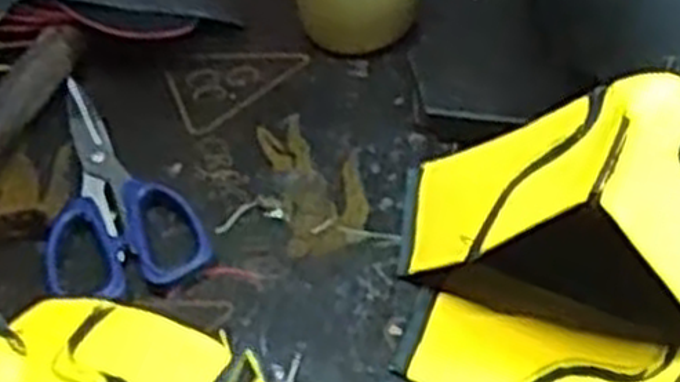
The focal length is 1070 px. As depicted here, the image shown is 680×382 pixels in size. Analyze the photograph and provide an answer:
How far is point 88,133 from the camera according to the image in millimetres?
630

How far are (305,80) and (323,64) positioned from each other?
1.8cm

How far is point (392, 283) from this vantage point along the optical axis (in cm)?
53.3

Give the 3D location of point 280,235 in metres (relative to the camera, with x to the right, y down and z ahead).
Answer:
(-0.031, 0.023, 0.567)

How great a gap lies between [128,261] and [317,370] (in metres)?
0.121

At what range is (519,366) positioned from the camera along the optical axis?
0.484 metres

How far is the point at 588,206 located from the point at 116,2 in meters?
0.371

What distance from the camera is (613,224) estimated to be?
0.426 metres

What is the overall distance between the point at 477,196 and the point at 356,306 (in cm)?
8.1

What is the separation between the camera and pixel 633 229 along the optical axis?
1.405 feet

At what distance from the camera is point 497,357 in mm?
490

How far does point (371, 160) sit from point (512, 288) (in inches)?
4.89

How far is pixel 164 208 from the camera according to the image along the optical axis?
0.583m

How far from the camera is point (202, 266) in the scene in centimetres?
55.2

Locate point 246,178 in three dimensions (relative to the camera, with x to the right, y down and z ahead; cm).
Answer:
(-5.1, -0.7, 59.9)

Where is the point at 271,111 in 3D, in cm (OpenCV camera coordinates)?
(-4.0, -4.7, 64.0)

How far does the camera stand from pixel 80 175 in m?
0.609

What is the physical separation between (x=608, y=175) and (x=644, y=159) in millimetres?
19
